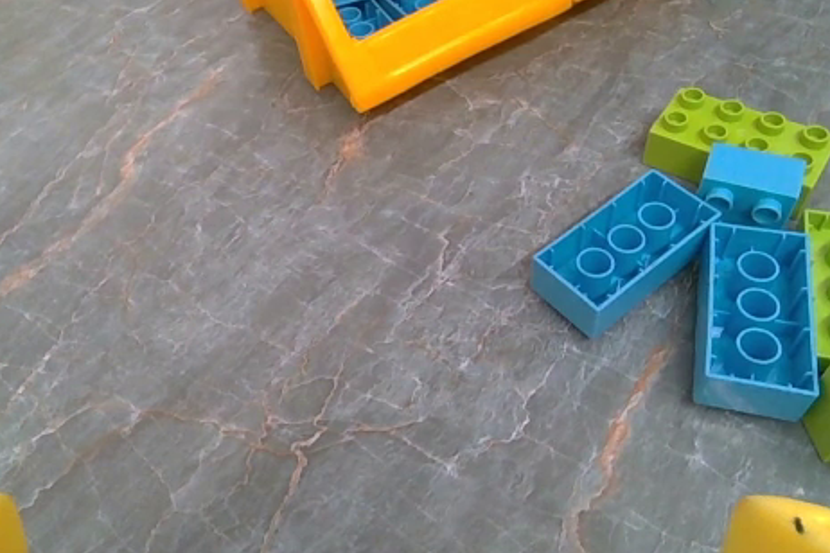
Q1. To push the blue brick at pixel (753,185) aside, should the gripper travel along the right or left part of the frame?
A1. Right.

Q2. Does the right side of the frame lie nearer to the blue brick at pixel (753,185) than the left side does?
A2. Yes.

